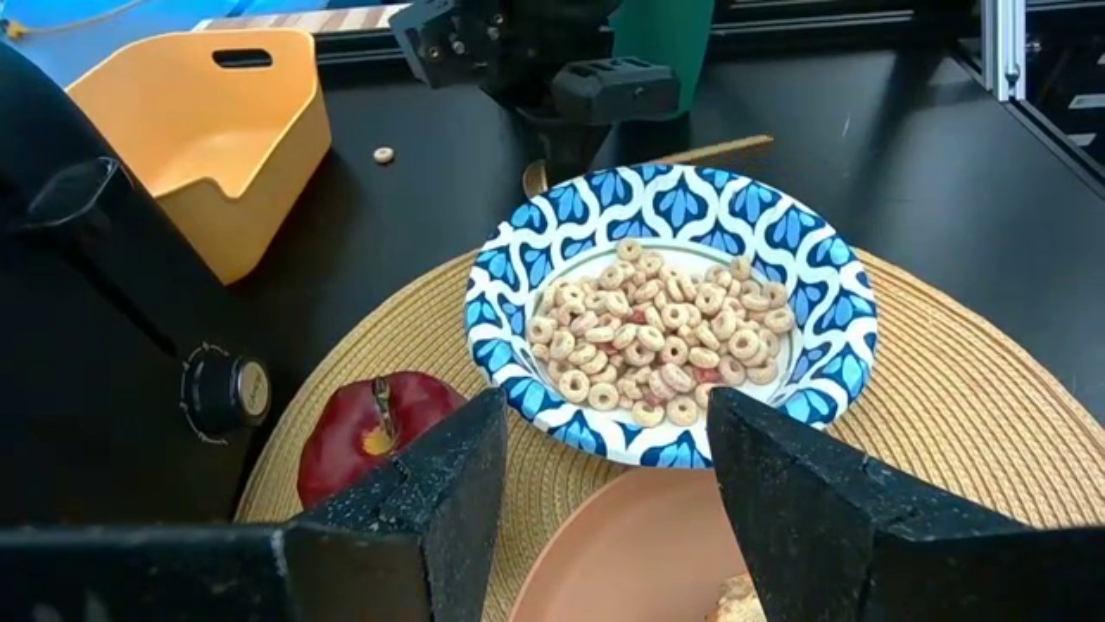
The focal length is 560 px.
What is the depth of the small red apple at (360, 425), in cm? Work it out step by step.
True size ≈ 4.9 cm
Opposite edges: (298, 472), (429, 376)
Size in pixels = √((429 - 298)² + (472 - 376)²) = 162 px
Depth = focal length · true size / size in pixels = 560 · 4.9 / 162 = 16.9 cm
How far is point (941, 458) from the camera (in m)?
0.236
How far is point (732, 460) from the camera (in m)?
0.093
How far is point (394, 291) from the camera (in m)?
0.330
